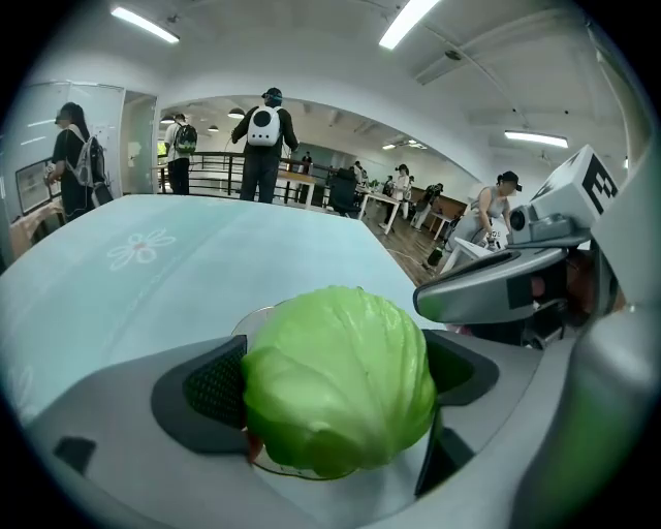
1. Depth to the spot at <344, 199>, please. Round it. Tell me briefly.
104in or so.
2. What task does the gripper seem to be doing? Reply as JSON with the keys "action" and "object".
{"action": "grasping", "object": "green cabbage or lettuce"}
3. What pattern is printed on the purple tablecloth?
The tablecloth is pale blue-green, with a flower pattern.
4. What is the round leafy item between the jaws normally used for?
It is normally eaten as a vegetable, raw or cooked.
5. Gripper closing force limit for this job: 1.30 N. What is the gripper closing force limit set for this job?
1.30 N
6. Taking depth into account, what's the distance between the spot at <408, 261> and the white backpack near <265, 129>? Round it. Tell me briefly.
It's about 96in.
